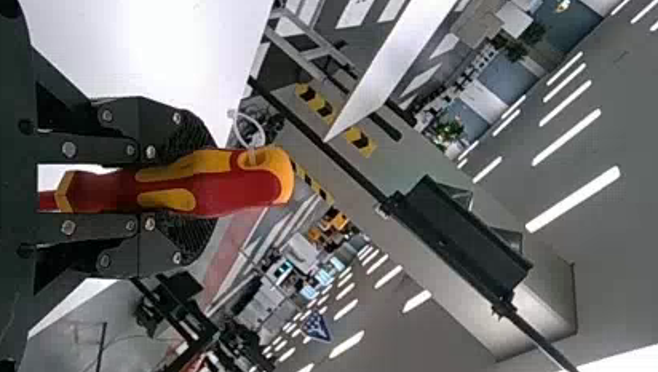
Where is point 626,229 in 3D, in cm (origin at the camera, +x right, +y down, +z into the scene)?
(240.3, 34.9, 277.6)

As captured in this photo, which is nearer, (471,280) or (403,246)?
(471,280)

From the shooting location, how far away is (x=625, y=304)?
2232 millimetres

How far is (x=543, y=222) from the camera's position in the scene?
4012mm

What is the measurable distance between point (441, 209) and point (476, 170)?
8463 millimetres

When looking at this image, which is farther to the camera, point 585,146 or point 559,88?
point 559,88

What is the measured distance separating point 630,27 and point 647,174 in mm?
7316

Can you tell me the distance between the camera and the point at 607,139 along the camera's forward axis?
438.0 centimetres

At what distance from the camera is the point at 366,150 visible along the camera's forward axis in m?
2.710

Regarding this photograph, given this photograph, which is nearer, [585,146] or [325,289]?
[585,146]

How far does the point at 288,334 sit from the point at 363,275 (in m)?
3.731

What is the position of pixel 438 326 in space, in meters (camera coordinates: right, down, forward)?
(1.429, 1.841, 4.508)

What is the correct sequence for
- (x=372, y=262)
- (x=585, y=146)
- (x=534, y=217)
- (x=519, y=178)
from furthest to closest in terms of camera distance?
1. (x=372, y=262)
2. (x=519, y=178)
3. (x=585, y=146)
4. (x=534, y=217)

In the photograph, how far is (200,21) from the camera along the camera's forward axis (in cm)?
44.1

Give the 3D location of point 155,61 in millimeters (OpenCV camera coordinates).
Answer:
(-217, -156, 431)

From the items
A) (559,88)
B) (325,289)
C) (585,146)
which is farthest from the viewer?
(325,289)

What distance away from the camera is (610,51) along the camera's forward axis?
7753 mm

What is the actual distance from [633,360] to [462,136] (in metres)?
11.523

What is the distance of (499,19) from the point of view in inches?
284.73

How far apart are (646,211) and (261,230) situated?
207.61 inches

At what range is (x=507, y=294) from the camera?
1777 millimetres

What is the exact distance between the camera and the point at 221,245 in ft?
16.485

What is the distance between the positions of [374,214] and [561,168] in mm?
3625
